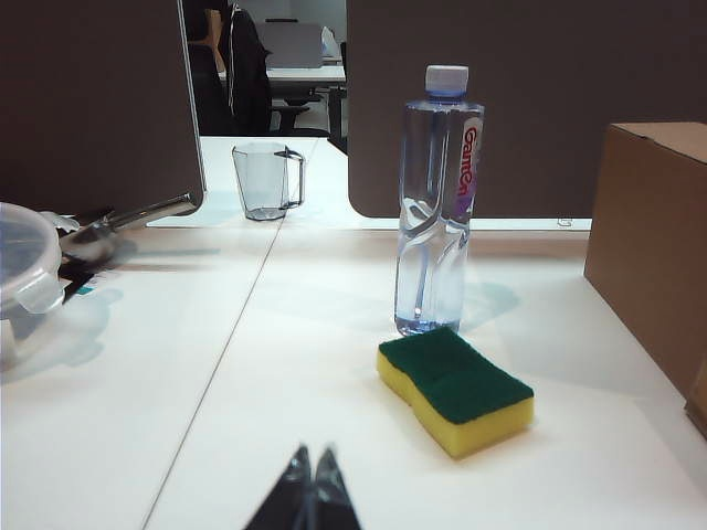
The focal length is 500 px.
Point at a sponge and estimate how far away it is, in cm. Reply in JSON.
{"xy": [455, 389], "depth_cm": 35.0}
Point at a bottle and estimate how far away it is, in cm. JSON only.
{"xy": [439, 199], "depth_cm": 40.1}
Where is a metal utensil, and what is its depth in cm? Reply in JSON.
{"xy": [123, 221], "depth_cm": 59.5}
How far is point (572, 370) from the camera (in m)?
0.419
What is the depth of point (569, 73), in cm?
62.4
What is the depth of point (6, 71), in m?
0.624
